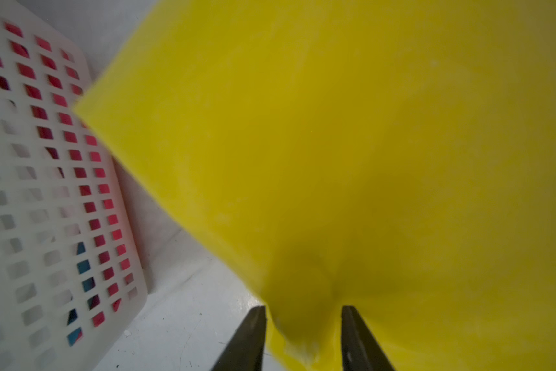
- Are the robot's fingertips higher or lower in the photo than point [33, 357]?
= higher
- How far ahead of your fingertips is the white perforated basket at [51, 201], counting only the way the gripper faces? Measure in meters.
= 0.040
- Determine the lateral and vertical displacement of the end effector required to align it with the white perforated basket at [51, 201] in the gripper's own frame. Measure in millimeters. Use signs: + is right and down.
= [-138, -32]
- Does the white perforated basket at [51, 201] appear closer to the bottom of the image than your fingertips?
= no
